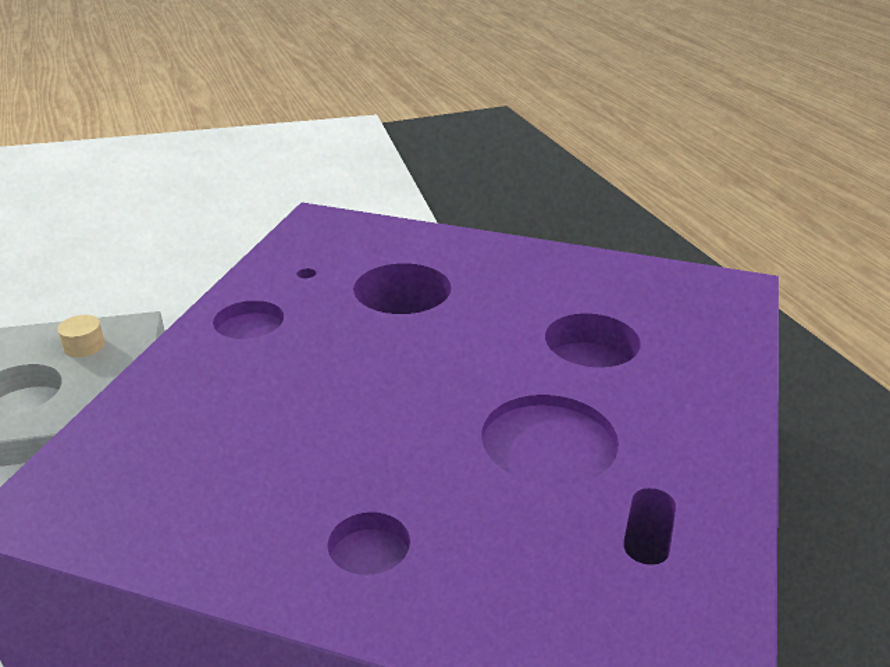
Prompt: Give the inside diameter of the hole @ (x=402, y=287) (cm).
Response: Approx. 3 cm

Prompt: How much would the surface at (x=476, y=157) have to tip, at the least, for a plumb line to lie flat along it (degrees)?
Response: Approx. 90 deg

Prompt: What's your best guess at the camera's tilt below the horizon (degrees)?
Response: Approx. 34 deg

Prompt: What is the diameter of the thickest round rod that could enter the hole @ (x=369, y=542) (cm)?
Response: Approx. 2 cm

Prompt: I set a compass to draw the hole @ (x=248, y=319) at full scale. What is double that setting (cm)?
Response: Approx. 2 cm

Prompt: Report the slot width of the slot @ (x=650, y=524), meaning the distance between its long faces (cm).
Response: Approx. 1 cm

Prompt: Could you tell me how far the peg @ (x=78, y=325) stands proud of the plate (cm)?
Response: Approx. 1 cm

